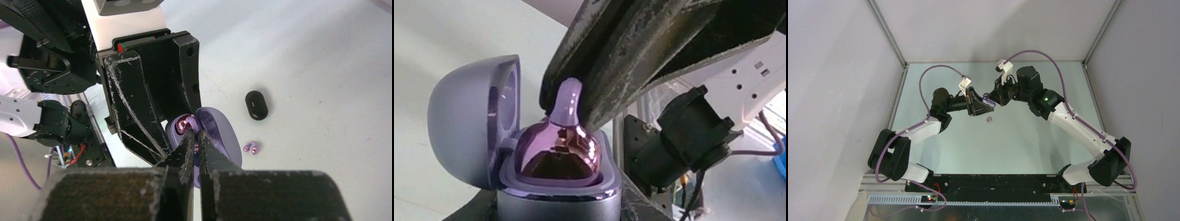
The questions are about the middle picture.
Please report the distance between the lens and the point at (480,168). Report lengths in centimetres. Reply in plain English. In camera coordinates, the point at (480,168) has a depth of 9.1 cm.
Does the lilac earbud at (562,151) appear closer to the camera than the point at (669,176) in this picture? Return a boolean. True
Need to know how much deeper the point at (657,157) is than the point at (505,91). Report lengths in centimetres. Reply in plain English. Measured from the camera, the point at (657,157) sits behind the point at (505,91) by 46.5 cm.
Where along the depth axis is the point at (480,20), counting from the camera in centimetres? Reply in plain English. By my estimate, the point at (480,20) is 61.8 cm from the camera.
